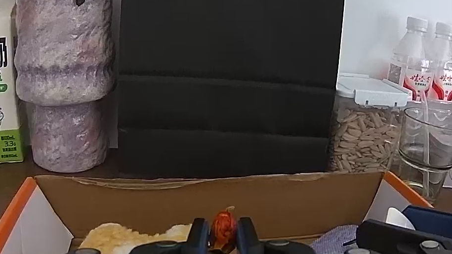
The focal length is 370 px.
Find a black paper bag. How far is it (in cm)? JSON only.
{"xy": [231, 42], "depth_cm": 39.9}
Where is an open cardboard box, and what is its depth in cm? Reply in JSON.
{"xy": [206, 195], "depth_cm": 30.7}
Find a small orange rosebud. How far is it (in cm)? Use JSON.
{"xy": [224, 233], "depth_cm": 14.0}
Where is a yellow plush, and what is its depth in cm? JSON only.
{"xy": [122, 237], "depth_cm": 21.2}
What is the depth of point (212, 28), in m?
0.394
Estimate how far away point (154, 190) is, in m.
0.298
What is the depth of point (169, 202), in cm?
30.4
